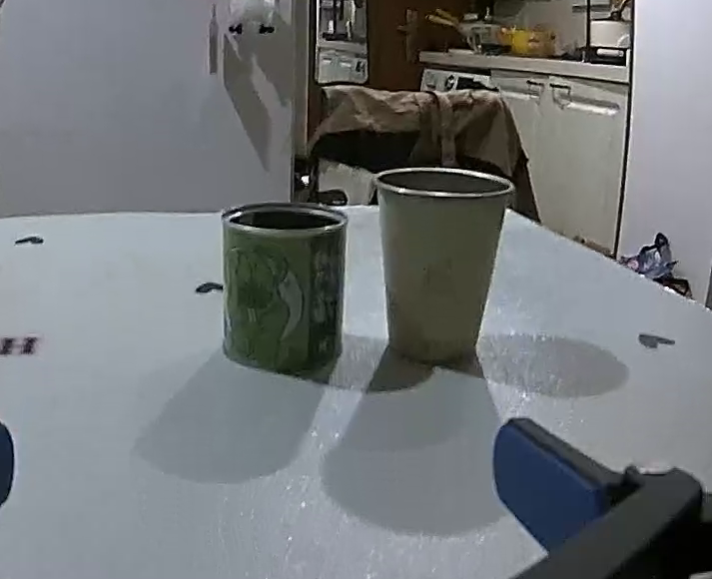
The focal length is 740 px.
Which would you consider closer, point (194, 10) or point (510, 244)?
point (510, 244)

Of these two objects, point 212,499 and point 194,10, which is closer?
point 212,499

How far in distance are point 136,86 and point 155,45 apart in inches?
3.27

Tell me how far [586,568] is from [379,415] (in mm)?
308

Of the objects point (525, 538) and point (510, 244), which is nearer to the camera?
point (525, 538)

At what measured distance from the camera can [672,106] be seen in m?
1.807

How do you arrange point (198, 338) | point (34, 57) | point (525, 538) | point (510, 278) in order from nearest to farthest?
1. point (525, 538)
2. point (198, 338)
3. point (510, 278)
4. point (34, 57)

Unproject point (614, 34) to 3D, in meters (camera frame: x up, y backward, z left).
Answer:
(0.763, -2.097, -0.814)

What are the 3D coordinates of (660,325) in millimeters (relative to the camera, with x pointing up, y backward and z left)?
(-28, -502, -219)

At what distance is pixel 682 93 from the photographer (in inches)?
69.31

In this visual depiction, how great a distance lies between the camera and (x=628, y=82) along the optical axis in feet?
6.534

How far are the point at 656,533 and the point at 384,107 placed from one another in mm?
1353

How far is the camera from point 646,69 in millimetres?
1887

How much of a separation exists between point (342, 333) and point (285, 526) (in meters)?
0.178

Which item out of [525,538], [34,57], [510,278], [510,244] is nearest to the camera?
[525,538]

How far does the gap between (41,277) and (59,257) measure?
0.051 m

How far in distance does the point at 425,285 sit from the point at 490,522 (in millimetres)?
165

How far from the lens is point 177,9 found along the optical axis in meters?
1.248

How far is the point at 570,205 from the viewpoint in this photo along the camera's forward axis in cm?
234.8

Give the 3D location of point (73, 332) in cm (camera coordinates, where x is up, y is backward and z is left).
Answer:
(-3.0, -45.5, 18.1)

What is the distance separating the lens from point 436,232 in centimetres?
40.8

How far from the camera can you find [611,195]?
6.966 ft

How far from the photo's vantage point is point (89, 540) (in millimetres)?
261
